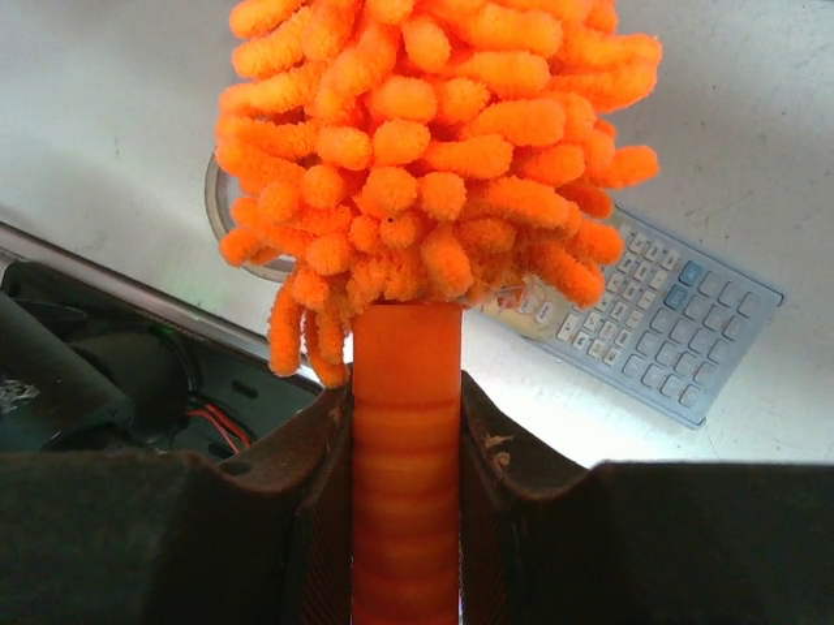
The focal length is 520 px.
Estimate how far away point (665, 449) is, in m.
0.274
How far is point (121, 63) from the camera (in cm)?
27.9
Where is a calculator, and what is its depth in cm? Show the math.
Location: (679, 315)
Endpoints: (594, 375), (671, 233)
Size in pixels = √((671 − 594)² + (375 − 233)²) = 162 px
Real size ≈ 7.8 cm
Depth = focal length × real size ÷ size in pixels = 520 × 7.8 ÷ 162 = 25.0 cm
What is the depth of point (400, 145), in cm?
9.2
